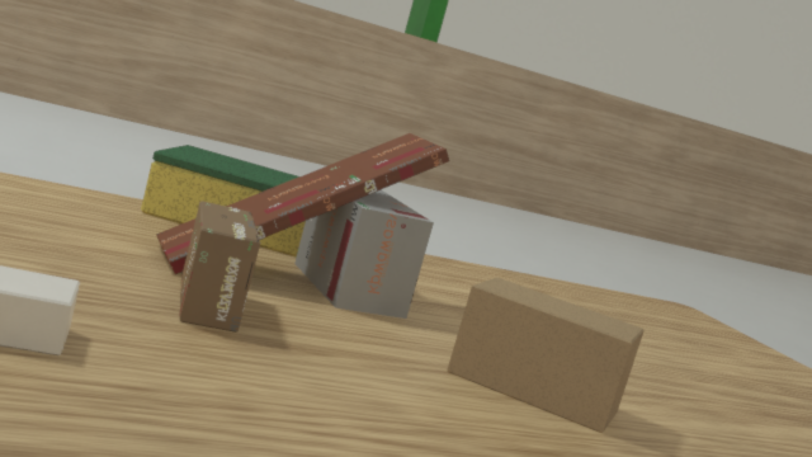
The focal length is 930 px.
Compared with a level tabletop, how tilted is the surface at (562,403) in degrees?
approximately 90°

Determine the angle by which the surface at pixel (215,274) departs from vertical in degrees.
approximately 0°

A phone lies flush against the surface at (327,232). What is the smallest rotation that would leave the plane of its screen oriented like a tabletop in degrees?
approximately 90°

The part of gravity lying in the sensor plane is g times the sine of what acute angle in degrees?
approximately 81°

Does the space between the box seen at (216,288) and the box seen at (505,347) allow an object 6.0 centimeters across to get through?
yes

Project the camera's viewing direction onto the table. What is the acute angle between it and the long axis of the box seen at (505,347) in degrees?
approximately 70°

